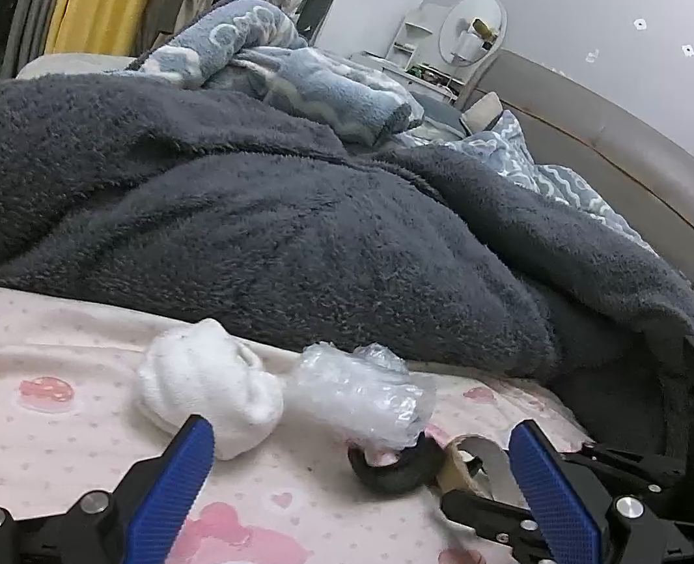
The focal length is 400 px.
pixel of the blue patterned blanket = (285, 56)
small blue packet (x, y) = not in frame
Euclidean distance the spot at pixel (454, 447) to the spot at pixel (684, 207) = 1756 mm
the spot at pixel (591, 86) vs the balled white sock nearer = the balled white sock
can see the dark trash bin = no
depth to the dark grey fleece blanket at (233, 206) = 226 mm
